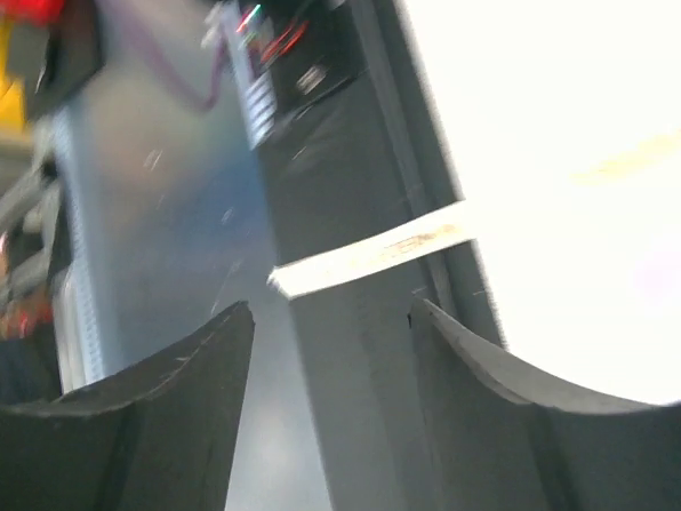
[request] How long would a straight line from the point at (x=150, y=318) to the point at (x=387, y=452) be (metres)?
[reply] 0.316 metres
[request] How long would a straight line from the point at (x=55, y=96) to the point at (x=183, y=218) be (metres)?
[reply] 0.334 metres
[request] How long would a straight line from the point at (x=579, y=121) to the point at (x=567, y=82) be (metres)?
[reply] 0.024 metres
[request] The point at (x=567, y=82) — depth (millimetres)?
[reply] 254 millimetres
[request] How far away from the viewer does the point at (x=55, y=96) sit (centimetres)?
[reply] 61.3 centimetres
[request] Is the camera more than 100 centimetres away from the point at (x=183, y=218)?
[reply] no
